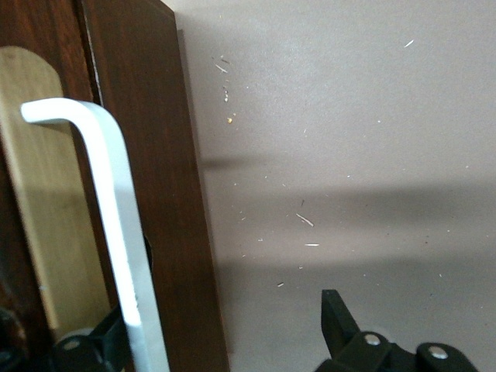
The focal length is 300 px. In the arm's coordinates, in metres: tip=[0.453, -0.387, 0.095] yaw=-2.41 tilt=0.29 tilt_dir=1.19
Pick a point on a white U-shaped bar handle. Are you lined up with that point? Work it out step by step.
White U-shaped bar handle: pixel (97, 125)
Where the gripper would land: (268, 235)
Gap right in the picture ≈ -0.030 m
Gap up in the picture ≈ 0.097 m
Picture right, in the arm's axes = (cos(yaw), sin(yaw)) = (cos(-2.41), sin(-2.41)) = (-0.744, -0.668)
Picture up, in the arm's axes = (-sin(yaw), cos(yaw)) = (0.668, -0.744)
Move = gap right × picture right + gap up × picture up = -0.030 × (-0.744, -0.668) + 0.097 × (0.668, -0.744) = (0.087, -0.052) m
New position = tip + move = (0.453, -0.387) + (0.087, -0.052) = (0.540, -0.439) m
Length of the move = √(0.087² + (-0.052)²) = 0.101 m
Lined up (within 0.02 m)? 0.101 ≥ 0.02, so no
